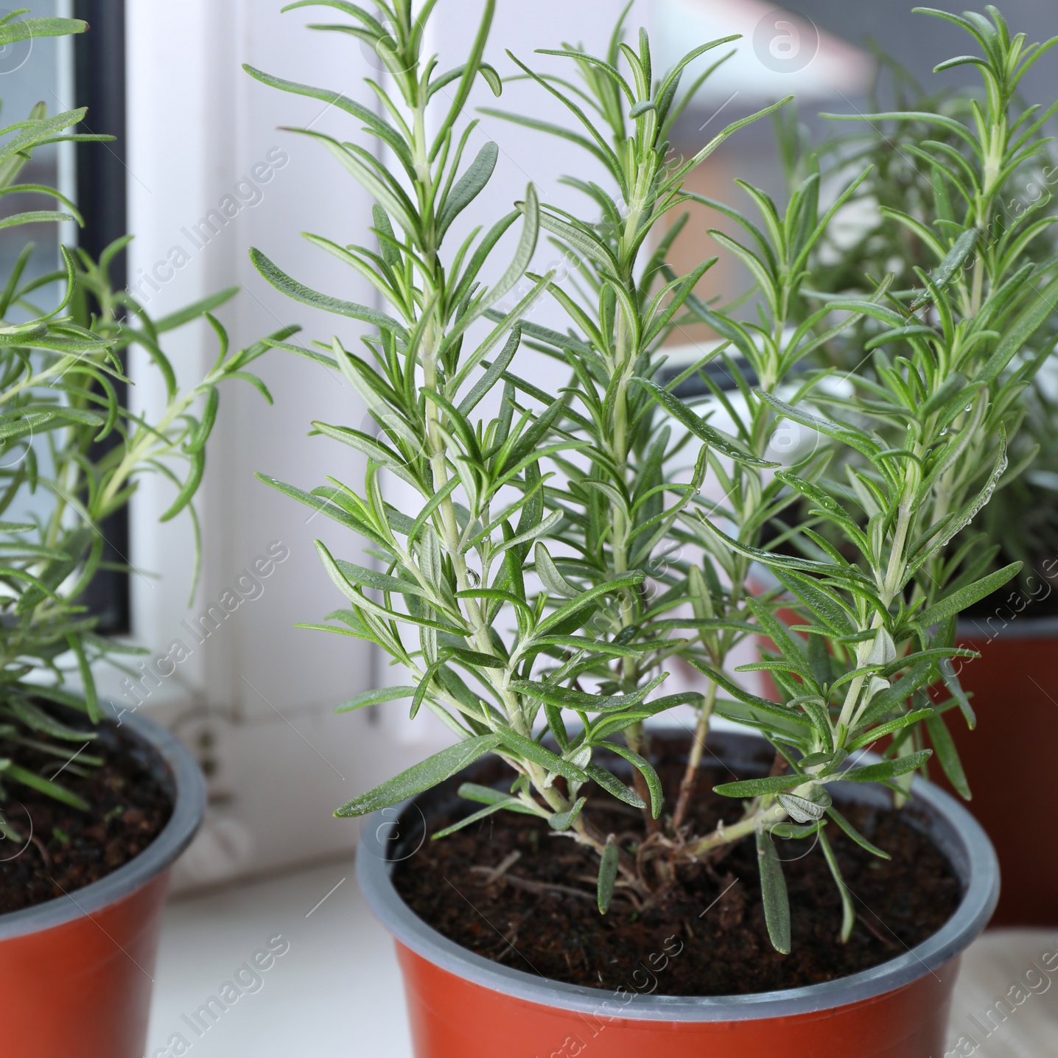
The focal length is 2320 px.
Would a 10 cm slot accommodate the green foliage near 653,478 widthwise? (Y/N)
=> N.
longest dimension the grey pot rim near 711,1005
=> 12.0 cm.
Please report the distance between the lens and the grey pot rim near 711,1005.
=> 45.1 cm.
